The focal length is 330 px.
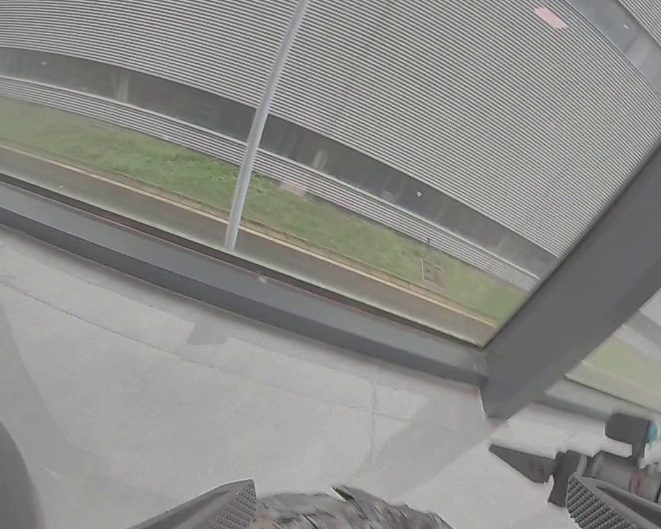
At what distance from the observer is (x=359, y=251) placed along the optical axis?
0.616 m

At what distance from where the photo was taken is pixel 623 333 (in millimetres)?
628

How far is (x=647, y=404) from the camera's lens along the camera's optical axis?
2.484 feet

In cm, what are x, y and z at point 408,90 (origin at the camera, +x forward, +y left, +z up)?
(45.7, -10.2, 25.8)

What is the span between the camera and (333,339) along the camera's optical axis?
623mm

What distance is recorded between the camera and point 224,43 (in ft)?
1.492

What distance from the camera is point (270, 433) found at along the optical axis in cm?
45.8

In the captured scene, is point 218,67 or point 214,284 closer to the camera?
point 218,67

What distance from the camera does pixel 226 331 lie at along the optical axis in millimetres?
582

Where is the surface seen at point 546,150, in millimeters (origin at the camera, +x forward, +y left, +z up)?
(460, -338, 200)

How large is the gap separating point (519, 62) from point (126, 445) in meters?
0.757

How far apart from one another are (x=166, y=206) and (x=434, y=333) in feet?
1.957

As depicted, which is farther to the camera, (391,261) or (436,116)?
(391,261)

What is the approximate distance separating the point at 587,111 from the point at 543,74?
0.320 feet

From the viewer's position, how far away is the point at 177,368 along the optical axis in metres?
0.495

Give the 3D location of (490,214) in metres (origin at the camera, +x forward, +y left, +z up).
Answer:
(0.540, -0.276, 0.095)

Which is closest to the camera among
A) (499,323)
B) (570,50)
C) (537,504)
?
(570,50)

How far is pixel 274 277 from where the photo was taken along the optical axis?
65.4 centimetres

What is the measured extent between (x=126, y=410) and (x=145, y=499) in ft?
0.422

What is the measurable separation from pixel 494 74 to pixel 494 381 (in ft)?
1.913

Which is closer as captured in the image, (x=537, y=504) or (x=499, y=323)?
(x=537, y=504)

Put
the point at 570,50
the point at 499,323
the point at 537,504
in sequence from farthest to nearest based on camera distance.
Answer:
the point at 499,323, the point at 537,504, the point at 570,50

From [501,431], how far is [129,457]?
67.8 centimetres
